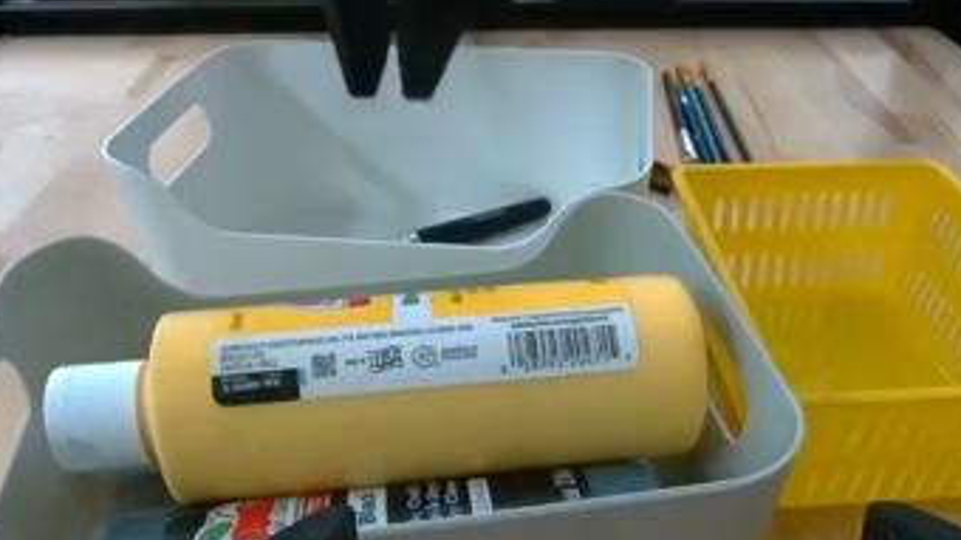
If the yellow bottle at pixel [382, 388] rested centered on top of the white cap at pixel [91, 391], would it hide the white cap at pixel [91, 391] from a camera looking straight down? -> yes
Should I advise someone starting from the white cap at pixel [91, 391] to search to the left in the image for the yellow bottle at pixel [382, 388]? -> no
Suppose the white cap at pixel [91, 391] was accidentally set down in the yellow bottle at pixel [382, 388]'s spot. To return it, should it go left or right in this view? -> left
